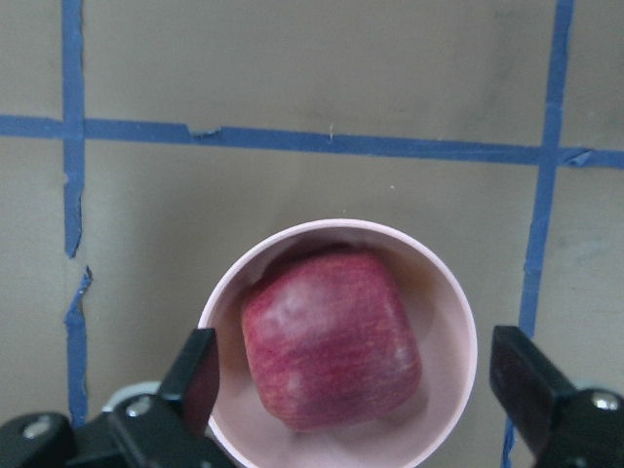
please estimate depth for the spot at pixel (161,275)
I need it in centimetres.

23.3 centimetres.

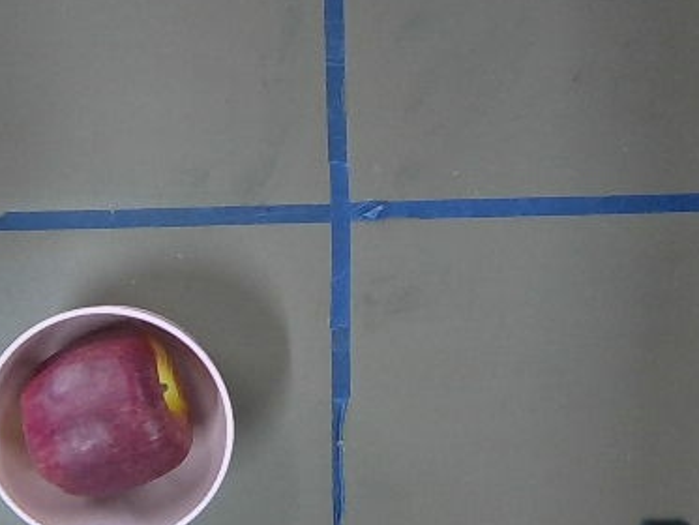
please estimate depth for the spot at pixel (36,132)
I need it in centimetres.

43.1 centimetres.

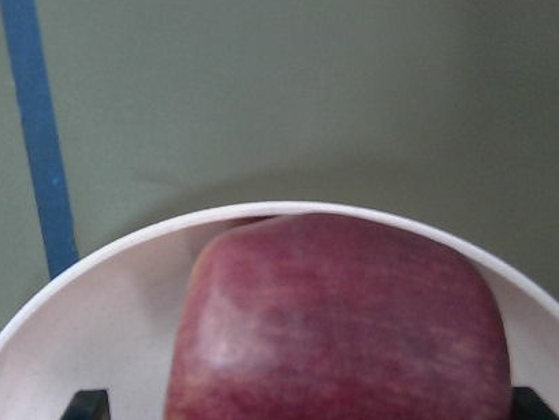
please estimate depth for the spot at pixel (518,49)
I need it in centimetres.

17.5 centimetres.

